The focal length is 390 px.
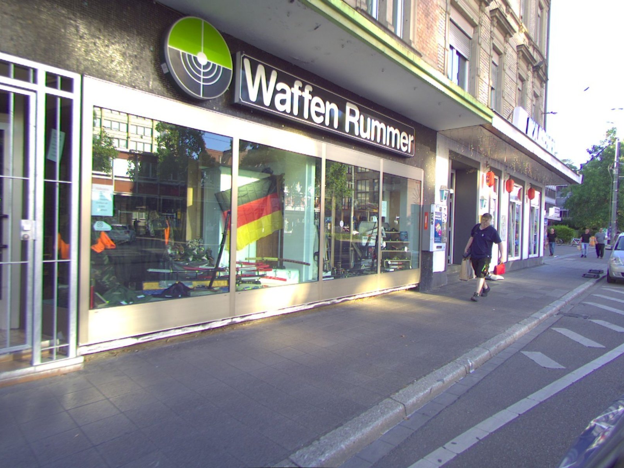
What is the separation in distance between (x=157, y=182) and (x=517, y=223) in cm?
1296

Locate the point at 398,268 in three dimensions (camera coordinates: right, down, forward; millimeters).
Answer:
(1778, 692, 8084)

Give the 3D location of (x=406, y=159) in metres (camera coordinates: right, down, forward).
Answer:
(1.96, -1.51, 8.19)

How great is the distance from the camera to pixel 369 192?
33.4 ft

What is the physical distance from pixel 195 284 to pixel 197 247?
0.98 meters

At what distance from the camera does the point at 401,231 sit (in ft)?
30.5

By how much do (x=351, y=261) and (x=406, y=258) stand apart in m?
1.62

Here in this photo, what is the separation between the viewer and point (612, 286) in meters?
11.5

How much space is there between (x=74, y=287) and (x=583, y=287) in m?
11.7

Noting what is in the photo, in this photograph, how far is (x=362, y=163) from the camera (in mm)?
6914

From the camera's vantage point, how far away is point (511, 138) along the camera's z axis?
10290 millimetres

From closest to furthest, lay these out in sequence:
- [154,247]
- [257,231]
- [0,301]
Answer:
[0,301] < [154,247] < [257,231]

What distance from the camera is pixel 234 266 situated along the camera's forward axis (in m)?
5.46

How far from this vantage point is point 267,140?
5246 mm

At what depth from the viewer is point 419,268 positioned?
28.5 feet

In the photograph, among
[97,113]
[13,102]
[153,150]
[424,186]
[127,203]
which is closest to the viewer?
[13,102]

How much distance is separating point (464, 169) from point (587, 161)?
60553 millimetres

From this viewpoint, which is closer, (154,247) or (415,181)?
(154,247)

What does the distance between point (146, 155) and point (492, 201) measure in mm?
10578

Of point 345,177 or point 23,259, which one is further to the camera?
point 345,177

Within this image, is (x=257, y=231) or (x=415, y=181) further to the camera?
(x=415, y=181)

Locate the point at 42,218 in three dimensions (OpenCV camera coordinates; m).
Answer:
(-2.46, -0.13, 3.41)

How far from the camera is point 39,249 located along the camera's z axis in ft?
10.8
